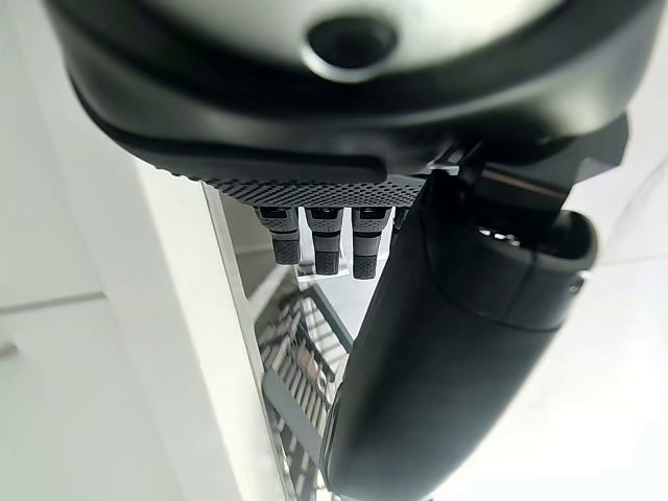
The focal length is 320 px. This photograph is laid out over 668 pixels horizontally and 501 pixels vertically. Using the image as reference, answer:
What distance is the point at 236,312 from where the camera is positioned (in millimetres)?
258

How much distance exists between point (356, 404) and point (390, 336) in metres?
0.02

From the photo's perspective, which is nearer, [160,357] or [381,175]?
[381,175]

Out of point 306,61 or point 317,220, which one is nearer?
point 306,61

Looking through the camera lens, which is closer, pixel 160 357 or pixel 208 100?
pixel 208 100

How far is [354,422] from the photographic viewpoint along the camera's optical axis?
7.5 centimetres

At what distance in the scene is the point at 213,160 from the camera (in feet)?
0.19

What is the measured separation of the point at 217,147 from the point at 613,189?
31.89 inches

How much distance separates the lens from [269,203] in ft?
0.35

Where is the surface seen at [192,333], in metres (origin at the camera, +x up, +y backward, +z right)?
(-0.042, -0.194, -0.095)

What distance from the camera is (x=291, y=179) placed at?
0.07 metres

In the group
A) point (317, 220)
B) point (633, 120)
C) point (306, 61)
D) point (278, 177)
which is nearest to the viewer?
point (306, 61)

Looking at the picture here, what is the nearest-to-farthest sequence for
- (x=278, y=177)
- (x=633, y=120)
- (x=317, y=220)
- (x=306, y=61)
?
1. (x=306, y=61)
2. (x=278, y=177)
3. (x=317, y=220)
4. (x=633, y=120)

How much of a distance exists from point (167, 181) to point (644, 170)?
827 mm

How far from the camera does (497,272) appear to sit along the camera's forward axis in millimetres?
50

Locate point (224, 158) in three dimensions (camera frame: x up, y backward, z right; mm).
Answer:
(19, -57, -22)

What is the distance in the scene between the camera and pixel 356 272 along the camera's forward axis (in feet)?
0.61

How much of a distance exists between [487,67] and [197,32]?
3.8 cm

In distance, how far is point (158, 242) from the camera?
17.6 cm

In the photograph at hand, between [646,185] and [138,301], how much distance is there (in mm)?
861

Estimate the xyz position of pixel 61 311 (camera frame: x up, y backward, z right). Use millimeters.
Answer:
(-32, -217, -196)

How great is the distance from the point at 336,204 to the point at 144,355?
16.3cm

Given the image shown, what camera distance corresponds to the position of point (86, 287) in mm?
213
